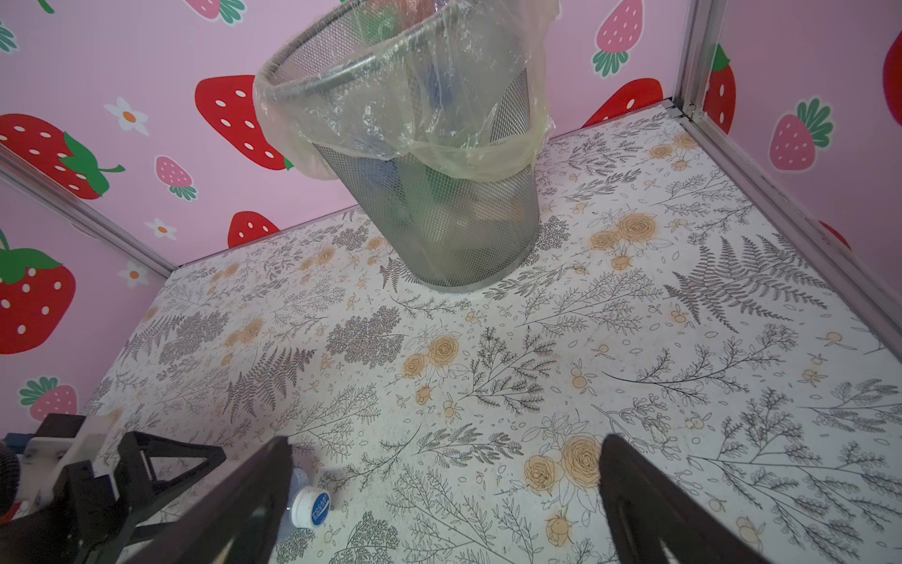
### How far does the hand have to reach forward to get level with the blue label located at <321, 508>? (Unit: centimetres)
About 11.7 cm

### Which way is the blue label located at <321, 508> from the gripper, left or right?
Left

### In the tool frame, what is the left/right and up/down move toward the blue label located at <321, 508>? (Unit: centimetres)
Left 12.3 cm / down 23.7 cm

